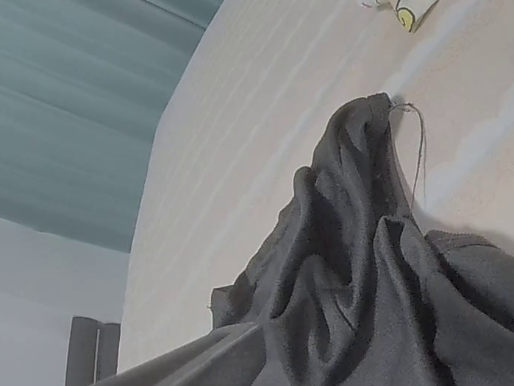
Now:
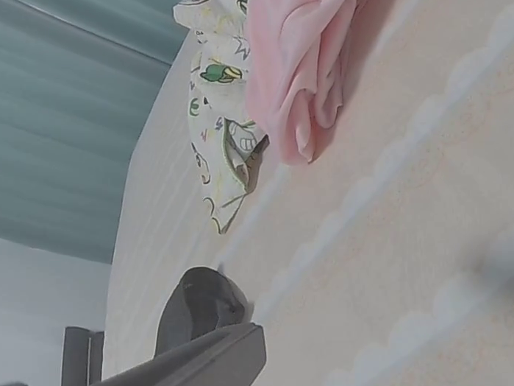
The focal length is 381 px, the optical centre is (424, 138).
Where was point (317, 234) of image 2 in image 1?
out of view
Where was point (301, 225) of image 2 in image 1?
out of view
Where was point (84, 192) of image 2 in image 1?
[100, 171]
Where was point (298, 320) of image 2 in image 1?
out of view
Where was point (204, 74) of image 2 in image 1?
out of view
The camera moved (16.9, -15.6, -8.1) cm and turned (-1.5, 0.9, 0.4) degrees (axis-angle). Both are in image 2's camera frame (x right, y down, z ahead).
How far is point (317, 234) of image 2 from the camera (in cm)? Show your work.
In image 1: out of view, so can't triangulate
Estimated depth ≈ 21.2 cm
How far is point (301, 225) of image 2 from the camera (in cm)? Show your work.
In image 1: out of view, so can't triangulate
Estimated depth ≈ 22.6 cm
